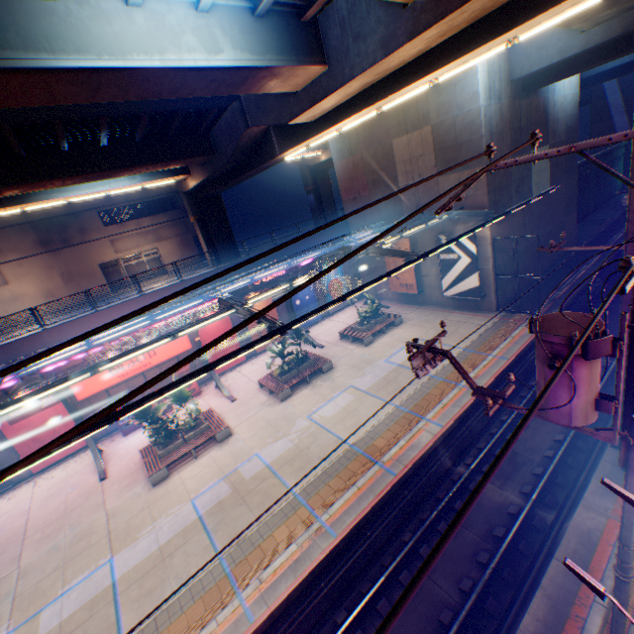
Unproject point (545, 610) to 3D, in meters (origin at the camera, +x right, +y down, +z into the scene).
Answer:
(5.20, 6.69, 7.22)

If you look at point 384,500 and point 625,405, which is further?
point 384,500

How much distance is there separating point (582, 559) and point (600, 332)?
739 centimetres

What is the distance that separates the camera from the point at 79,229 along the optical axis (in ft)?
109

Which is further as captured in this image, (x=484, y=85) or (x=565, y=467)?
(x=484, y=85)

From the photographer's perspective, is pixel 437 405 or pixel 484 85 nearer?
pixel 437 405

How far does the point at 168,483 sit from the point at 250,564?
6.11 meters

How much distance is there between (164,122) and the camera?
1677cm

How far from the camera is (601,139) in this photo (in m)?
3.54

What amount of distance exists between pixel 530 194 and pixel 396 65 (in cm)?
1679

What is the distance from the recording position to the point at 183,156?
18.8 metres

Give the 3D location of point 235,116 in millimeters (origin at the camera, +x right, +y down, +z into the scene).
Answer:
(-4282, -10511, 16609)

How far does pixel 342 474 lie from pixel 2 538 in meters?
15.0

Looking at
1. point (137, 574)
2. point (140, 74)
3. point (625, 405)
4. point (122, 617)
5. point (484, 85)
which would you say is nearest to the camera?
point (625, 405)

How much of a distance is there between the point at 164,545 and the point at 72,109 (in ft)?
57.0

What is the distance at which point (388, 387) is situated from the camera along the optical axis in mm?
16344

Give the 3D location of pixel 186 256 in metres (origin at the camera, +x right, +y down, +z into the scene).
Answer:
(-16.36, -7.65, 39.81)

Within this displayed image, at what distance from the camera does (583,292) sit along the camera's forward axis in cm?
2158

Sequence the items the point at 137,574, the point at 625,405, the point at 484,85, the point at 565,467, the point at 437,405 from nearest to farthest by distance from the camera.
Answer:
the point at 625,405, the point at 137,574, the point at 565,467, the point at 437,405, the point at 484,85

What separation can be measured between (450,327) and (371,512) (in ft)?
43.8

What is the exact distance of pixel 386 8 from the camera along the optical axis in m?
8.81

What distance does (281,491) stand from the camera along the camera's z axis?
39.7 feet

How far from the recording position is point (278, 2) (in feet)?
30.9
